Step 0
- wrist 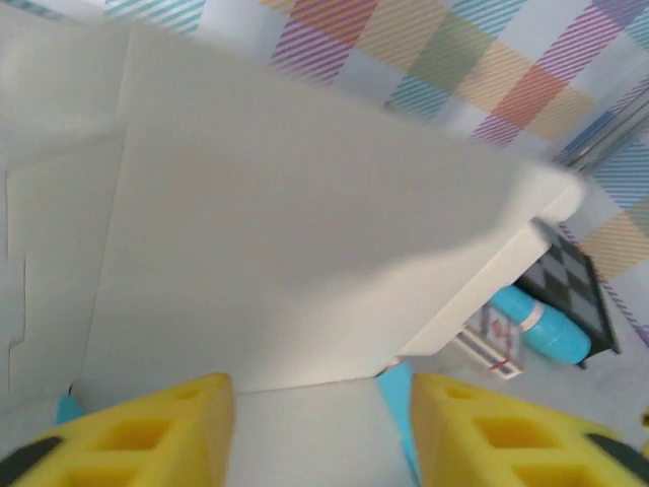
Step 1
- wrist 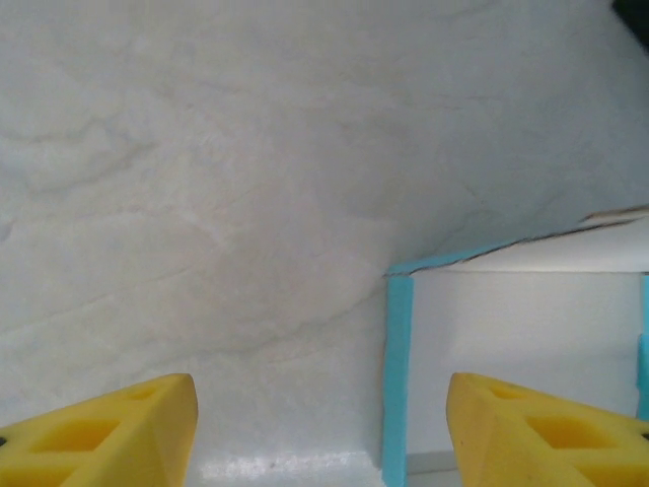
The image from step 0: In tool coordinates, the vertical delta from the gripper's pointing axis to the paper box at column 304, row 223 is 0.014m up.
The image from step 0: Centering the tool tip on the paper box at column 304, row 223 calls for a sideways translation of 0.006m left.
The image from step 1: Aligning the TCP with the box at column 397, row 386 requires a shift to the right.
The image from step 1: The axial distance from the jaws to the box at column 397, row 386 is 0.113m.
